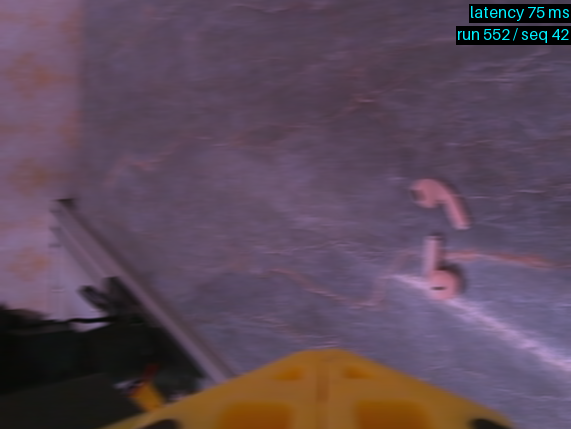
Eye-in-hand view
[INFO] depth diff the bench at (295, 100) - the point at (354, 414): 23.5 centimetres
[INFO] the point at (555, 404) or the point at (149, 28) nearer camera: the point at (555, 404)
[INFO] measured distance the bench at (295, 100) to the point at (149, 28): 21.5 centimetres
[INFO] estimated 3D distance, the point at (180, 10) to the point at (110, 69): 15.9 centimetres
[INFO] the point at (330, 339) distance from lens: 30.4 centimetres
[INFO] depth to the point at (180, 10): 39.1 centimetres
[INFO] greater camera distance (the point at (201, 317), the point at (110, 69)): the point at (110, 69)
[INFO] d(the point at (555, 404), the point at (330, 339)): 14.1 centimetres
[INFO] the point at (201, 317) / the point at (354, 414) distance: 37.4 centimetres
